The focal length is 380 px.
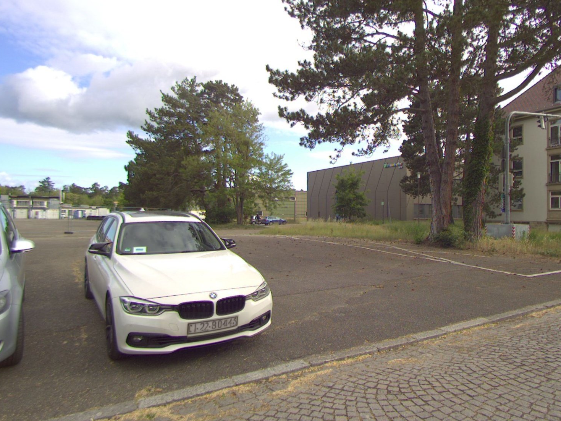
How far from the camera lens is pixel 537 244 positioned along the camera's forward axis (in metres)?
14.4

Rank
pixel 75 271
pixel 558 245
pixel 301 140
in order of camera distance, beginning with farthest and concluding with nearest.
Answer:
pixel 301 140, pixel 558 245, pixel 75 271

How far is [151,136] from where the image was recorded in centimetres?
4880

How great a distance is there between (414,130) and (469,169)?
2682 centimetres

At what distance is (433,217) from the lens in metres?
16.2

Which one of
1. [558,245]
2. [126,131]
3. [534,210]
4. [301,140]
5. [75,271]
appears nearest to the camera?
[75,271]

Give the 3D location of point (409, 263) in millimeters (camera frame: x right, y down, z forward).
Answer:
(3731, 1457, 10608)

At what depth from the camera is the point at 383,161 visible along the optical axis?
57.5 m

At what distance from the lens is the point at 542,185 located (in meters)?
37.3

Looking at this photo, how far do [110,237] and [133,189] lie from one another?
45.4 metres

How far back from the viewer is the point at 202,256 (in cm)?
478

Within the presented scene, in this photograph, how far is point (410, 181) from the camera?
41.1 metres

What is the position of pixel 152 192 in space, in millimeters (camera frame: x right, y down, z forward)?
(-14361, -1918, 43383)

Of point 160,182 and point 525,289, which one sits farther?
point 160,182

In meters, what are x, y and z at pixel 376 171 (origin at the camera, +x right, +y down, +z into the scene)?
(15.29, -5.97, 59.07)

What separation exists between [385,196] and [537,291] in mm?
51385

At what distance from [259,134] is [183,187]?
11.1 metres

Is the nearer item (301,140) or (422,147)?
(422,147)

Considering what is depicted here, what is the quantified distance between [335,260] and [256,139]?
40.0 m

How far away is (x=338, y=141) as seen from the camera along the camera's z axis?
42.8 ft

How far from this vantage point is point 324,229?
24.4 meters

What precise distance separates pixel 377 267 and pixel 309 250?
345 cm

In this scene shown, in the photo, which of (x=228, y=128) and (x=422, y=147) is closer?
(x=422, y=147)
